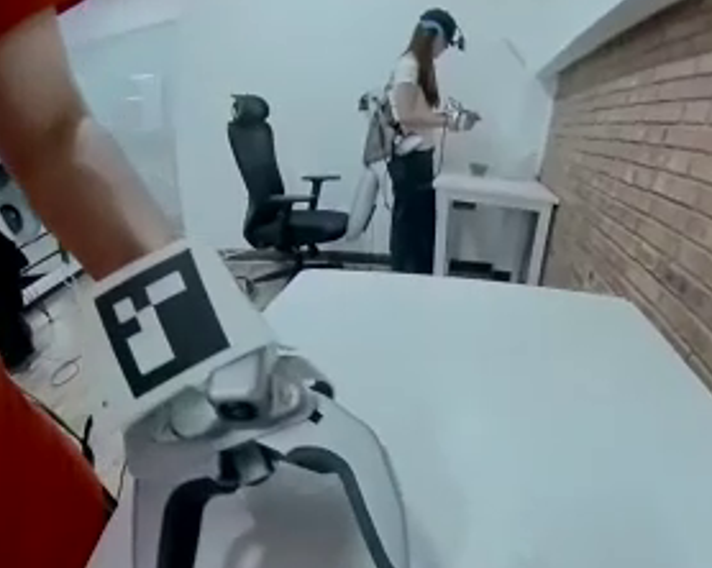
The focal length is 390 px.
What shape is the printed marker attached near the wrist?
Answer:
The printed marker is square.
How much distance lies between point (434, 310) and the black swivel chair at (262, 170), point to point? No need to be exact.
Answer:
Around 222 centimetres.
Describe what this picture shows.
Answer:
A gripper with a black-and-white marker is held over an empty white table, while a person wearing a cap and headgear stands at another white table beside a brick wall, near a black office chair.
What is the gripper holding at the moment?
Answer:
The gripper doesn't appear to be holding anything.
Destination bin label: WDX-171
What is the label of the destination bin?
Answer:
The destination bin label is WDX-171.
